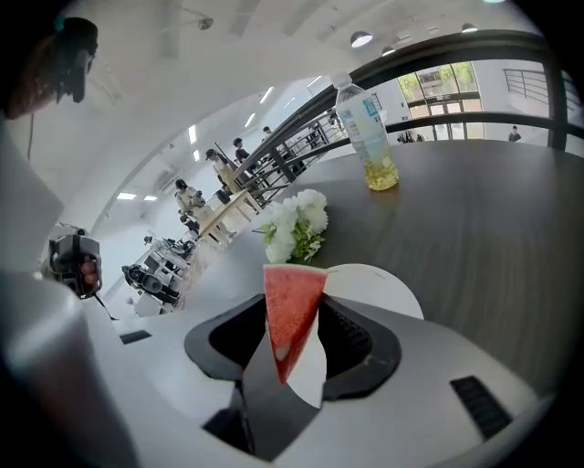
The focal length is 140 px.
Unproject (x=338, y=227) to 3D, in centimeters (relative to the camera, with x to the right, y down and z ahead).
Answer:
(8.0, -0.5, 23.0)

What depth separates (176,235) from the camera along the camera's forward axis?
5.14m

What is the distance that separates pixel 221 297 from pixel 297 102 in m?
6.12

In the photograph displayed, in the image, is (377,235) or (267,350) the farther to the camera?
(377,235)

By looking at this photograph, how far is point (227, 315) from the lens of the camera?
0.217 ft

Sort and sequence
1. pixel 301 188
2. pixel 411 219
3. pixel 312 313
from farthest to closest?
pixel 301 188, pixel 411 219, pixel 312 313

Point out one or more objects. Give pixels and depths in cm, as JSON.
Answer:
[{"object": "red watermelon wedge", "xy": [294, 306], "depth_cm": 8.7}]

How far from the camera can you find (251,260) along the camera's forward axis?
315 millimetres

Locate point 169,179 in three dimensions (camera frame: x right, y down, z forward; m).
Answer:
(-5.375, -2.215, 4.684)

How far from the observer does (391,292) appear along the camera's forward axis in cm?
11.0

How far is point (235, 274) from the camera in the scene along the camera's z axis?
0.31 metres

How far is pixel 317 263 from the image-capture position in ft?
0.66

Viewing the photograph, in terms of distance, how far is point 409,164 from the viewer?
0.749 ft

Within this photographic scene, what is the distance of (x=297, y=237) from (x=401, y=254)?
146 millimetres

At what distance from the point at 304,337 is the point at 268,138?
1.03m

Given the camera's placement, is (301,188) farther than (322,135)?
No

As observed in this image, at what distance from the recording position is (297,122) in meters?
0.59

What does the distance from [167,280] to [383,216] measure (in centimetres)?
514.4
